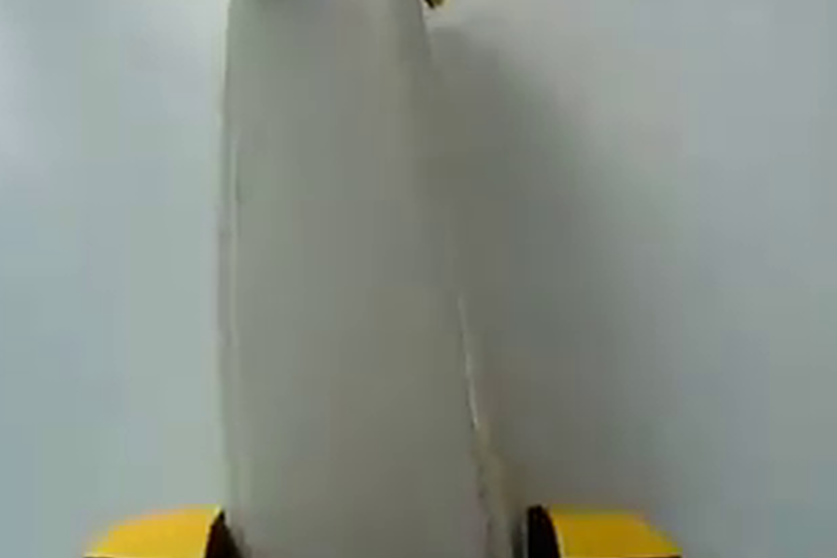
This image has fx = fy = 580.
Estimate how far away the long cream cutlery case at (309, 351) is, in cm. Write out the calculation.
Physical size: about 4.7 cm
Edges: (221, 364), (463, 330)
Apparent size = sqrt((463 - 221)^2 + (364 - 330)^2) = 244 px
Depth = focal length * physical size / apparent size = 580 * 4.7 / 244 = 11.2 cm
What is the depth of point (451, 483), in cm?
9.1
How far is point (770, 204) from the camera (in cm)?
14.3
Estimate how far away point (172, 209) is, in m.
0.172
